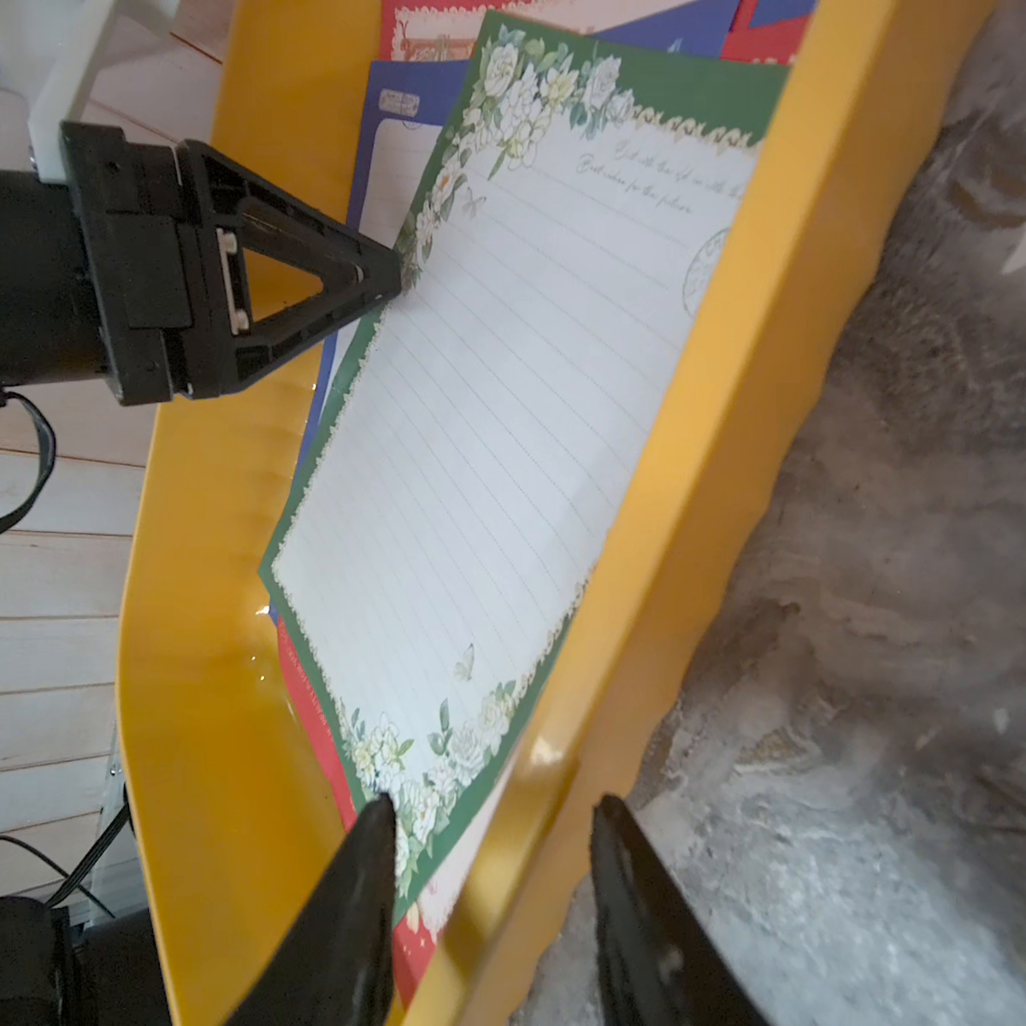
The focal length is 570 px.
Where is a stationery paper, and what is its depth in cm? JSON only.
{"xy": [492, 408], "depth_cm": 18.0}
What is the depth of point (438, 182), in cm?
21.1
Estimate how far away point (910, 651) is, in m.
0.11
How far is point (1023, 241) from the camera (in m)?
0.10
